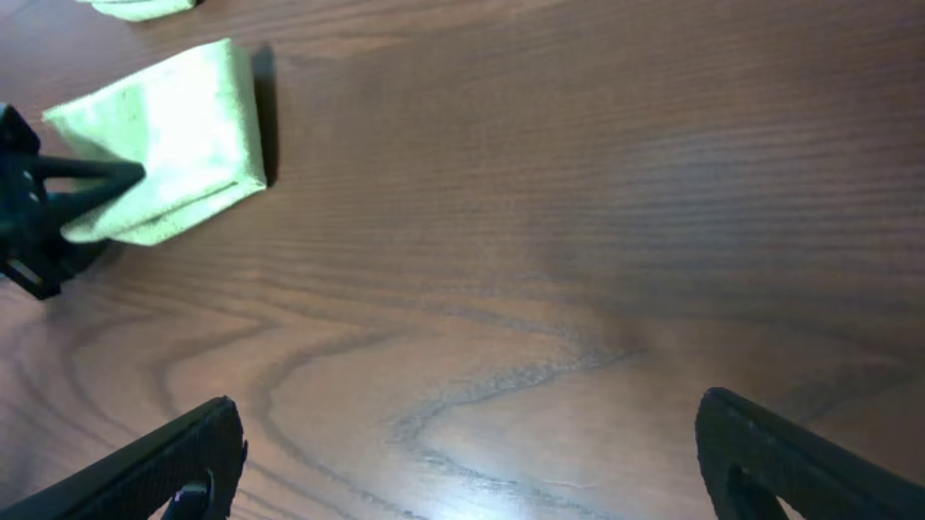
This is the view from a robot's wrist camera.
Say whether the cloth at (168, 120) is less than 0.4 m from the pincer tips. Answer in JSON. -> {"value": true}
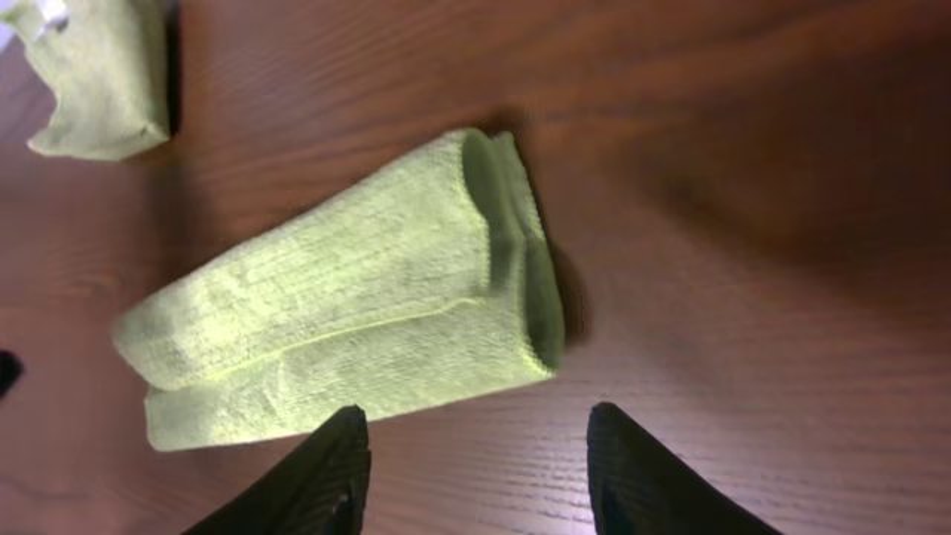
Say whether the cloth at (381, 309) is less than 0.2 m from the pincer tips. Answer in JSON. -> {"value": true}
